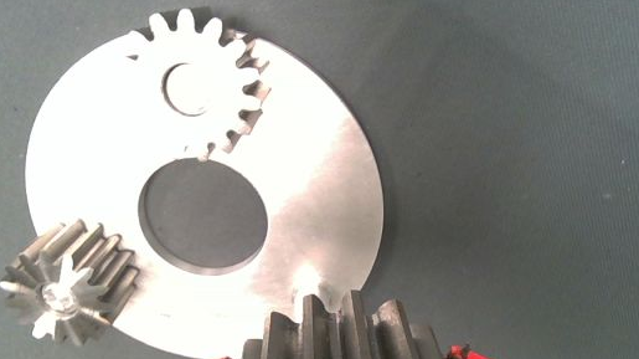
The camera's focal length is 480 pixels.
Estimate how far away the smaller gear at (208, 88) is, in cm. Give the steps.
Real size ≈ 4.3 cm
Endpoints: (176, 19), (235, 145)
Size in the image = sqrt((235 - 176)^2 + (145 - 19)^2) = 139 px
Depth = focal length * real size / size in the image = 480 * 4.3 / 139 = 14.8 cm
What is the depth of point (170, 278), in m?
0.195
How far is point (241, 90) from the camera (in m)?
0.155
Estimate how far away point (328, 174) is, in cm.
17.2
